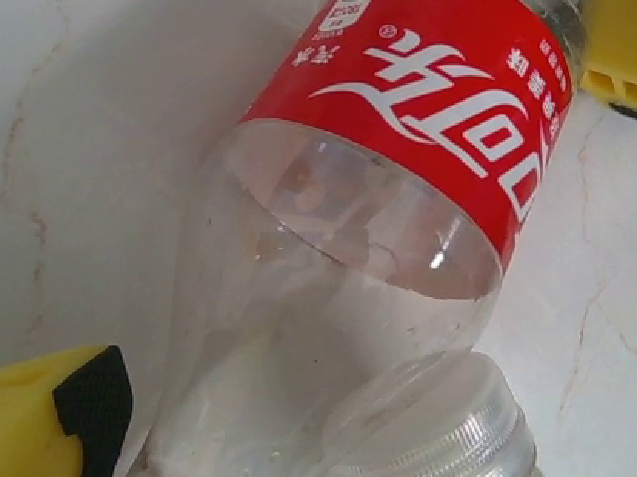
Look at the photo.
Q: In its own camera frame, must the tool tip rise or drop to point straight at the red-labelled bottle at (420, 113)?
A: up
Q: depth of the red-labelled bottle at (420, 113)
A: ~10.5 cm
